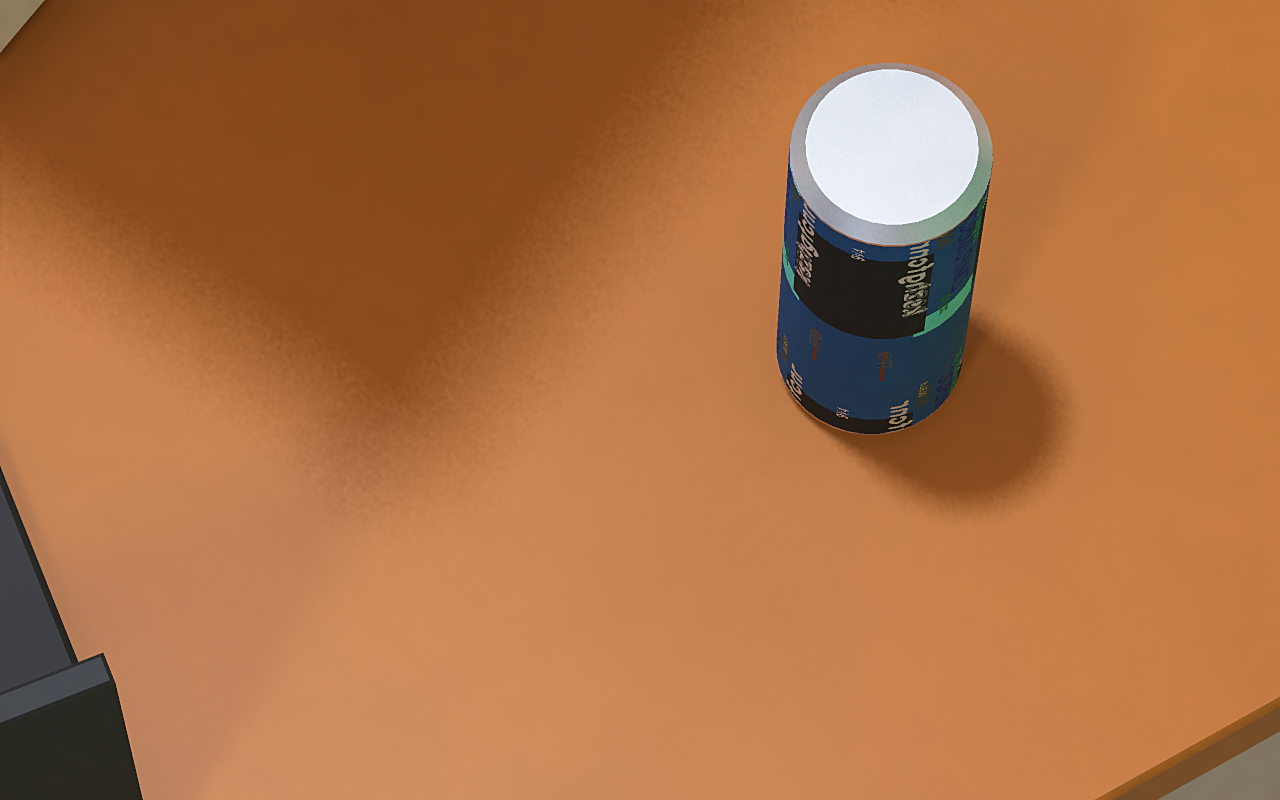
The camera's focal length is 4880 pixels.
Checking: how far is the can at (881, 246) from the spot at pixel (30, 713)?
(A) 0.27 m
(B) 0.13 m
A
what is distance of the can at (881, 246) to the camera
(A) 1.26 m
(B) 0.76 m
A
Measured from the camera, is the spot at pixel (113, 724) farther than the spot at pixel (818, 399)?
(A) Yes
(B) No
B
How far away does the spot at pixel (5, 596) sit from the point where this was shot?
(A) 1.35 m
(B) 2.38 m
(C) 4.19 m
A
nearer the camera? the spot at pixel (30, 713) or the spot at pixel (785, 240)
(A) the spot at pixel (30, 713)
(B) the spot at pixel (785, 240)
A
